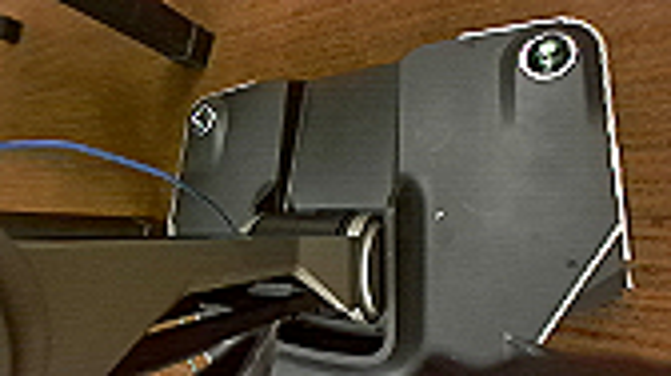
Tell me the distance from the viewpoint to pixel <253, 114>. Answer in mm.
609 millimeters or so.
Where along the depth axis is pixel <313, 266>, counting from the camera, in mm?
It's about 322 millimeters away.
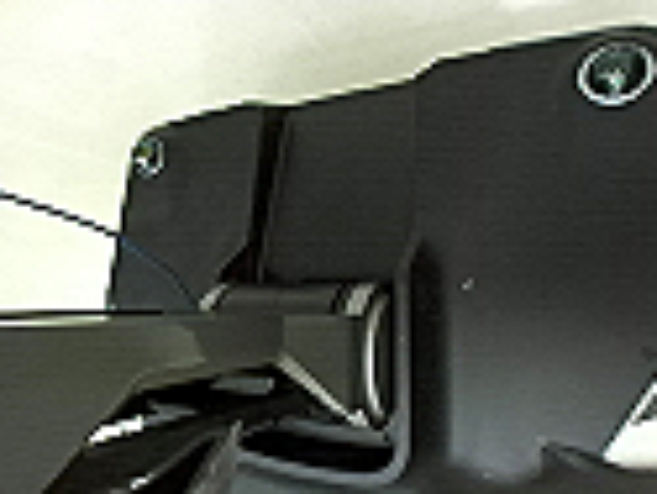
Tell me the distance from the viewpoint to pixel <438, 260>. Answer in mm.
428 millimeters or so.
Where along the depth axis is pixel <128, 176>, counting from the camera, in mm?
It's about 649 millimeters away.
